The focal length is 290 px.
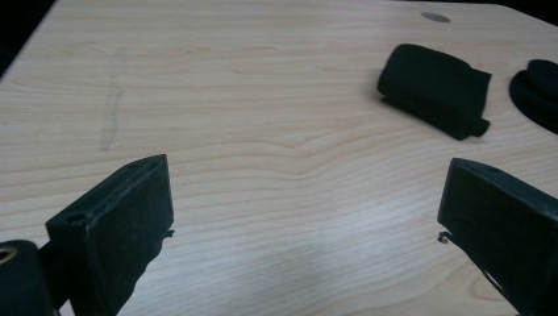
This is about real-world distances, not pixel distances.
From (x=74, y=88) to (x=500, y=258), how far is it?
27.7cm

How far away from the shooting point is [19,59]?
0.245 meters

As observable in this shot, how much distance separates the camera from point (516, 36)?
453mm

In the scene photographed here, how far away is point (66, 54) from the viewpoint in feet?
0.854

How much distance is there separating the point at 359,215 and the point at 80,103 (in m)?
0.213

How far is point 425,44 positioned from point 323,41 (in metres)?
0.147

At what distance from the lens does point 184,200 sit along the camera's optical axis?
0.520 ft

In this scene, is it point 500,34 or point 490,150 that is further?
point 500,34

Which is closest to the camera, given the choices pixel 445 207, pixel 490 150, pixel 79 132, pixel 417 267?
pixel 445 207

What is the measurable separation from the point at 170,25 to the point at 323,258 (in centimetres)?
32.0

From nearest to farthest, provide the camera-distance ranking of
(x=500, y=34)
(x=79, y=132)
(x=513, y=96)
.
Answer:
1. (x=79, y=132)
2. (x=513, y=96)
3. (x=500, y=34)

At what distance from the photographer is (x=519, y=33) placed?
1.533 feet

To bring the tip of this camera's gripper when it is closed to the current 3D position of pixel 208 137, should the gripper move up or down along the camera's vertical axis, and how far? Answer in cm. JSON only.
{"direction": "up", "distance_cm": 2.2}

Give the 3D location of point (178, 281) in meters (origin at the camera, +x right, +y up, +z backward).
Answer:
(-0.045, -0.055, -0.127)

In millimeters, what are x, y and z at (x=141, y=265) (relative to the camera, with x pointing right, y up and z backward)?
(-35, -27, -73)

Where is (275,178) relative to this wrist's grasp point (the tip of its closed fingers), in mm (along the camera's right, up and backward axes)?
(-12, -5, -65)

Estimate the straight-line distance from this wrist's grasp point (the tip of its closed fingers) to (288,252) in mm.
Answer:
50

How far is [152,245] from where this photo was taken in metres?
0.078

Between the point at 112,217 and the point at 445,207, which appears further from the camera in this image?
the point at 445,207

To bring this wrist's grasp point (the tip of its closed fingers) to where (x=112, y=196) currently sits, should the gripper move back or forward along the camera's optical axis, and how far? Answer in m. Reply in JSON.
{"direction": "back", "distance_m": 0.049}

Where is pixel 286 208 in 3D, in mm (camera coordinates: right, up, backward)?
(4, -28, -162)

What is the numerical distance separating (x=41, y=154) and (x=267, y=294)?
0.519 feet

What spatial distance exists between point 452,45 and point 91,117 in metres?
0.434

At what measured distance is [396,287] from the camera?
136 mm

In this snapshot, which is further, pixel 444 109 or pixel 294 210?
pixel 444 109

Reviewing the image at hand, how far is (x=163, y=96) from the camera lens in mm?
228

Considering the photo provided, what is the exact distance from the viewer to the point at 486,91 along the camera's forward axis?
249mm
